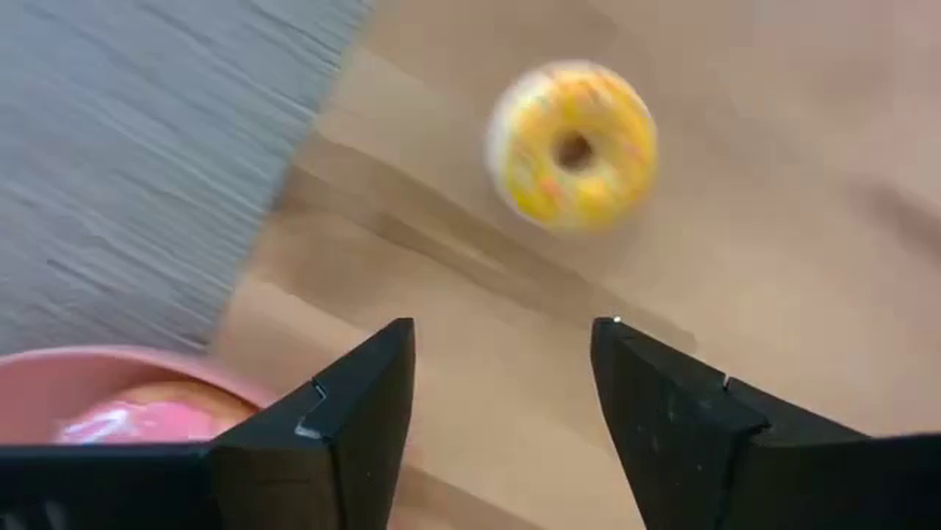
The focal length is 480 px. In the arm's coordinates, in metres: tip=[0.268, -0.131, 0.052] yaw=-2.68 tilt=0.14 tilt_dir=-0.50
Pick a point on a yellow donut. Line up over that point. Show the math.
Yellow donut: pixel (569, 133)
Going straight down, the gripper lands at: (514, 277)
Offset right in the image: about 0.014 m
Offset up in the image: about 0.048 m
Image right, in the arm's axes = (cos(yaw), sin(yaw)) = (cos(-2.68), sin(-2.68)) = (-0.895, -0.445)
Image up, in the arm's axes = (-sin(yaw), cos(yaw)) = (0.445, -0.895)
Move = offset right * image right + offset up * image up = 0.014 * (-0.895, -0.445) + 0.048 * (0.445, -0.895) = (0.009, -0.049) m
New position = tip + move = (0.268, -0.131) + (0.009, -0.049) = (0.277, -0.180) m
Length of the move = sqrt(0.009^2 + (-0.049)^2) = 0.050 m
Lined up before moving (within 0.02 m)? 0.050 >= 0.02, so no
